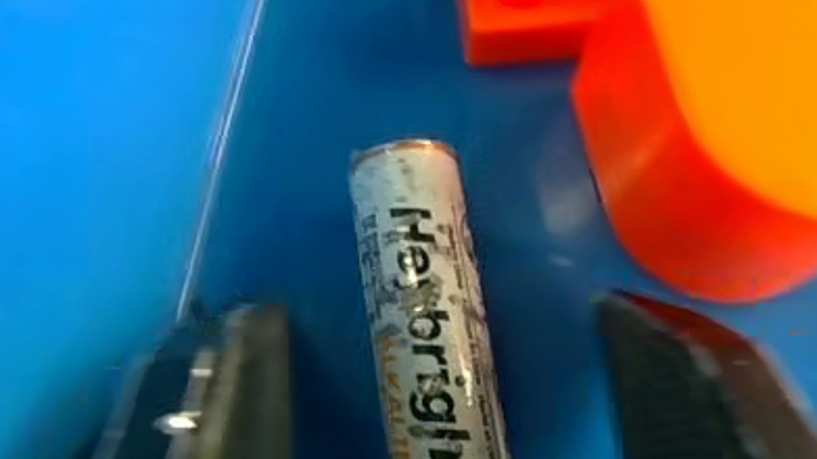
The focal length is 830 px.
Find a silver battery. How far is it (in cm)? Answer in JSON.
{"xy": [433, 345], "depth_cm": 9.1}
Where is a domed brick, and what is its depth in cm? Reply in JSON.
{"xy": [788, 92], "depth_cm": 7.8}
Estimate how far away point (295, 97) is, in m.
0.113
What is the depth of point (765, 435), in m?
0.068
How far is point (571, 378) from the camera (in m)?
0.100
